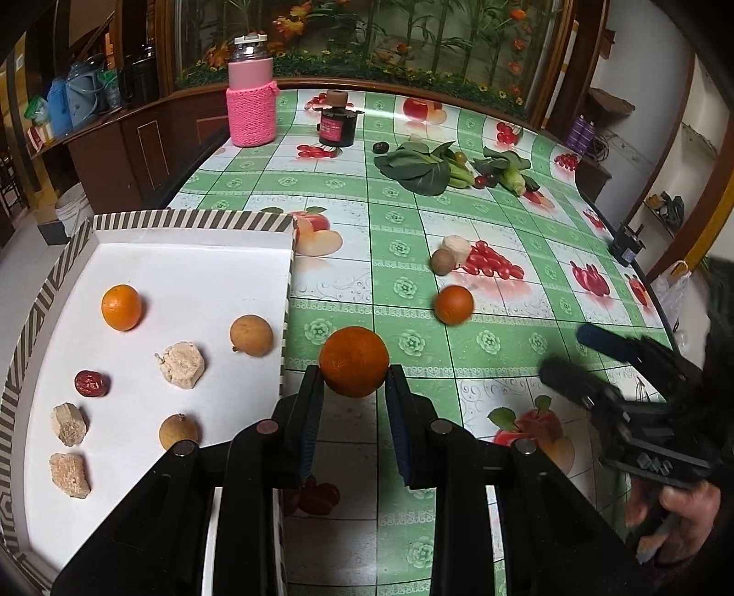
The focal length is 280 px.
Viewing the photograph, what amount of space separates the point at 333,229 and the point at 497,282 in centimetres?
17.2

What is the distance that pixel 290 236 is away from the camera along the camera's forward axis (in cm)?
23.2

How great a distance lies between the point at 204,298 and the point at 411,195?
10.36 inches

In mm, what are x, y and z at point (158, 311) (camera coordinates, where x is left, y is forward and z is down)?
(151, 181, 9)

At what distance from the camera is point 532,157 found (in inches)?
19.49

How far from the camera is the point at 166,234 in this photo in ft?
0.697

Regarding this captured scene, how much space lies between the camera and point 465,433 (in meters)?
0.073

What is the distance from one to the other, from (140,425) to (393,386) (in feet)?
0.530

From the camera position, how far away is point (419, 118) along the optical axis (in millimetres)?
476

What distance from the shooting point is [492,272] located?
26.4 cm

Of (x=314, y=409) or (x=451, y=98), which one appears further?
(x=451, y=98)

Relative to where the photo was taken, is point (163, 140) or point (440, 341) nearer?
point (440, 341)

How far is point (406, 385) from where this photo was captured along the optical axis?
0.103 m

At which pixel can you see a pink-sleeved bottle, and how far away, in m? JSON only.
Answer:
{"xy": [251, 99], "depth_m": 0.313}

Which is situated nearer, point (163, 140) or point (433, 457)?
point (433, 457)

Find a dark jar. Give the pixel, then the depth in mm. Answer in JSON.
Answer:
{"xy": [337, 122], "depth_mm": 367}

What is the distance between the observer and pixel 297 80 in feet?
2.894

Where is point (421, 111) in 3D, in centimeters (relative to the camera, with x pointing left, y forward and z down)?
(-13.7, 46.6, -38.2)

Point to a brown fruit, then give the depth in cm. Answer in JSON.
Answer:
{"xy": [442, 262], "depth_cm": 24.0}

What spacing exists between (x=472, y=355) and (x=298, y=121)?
0.510m
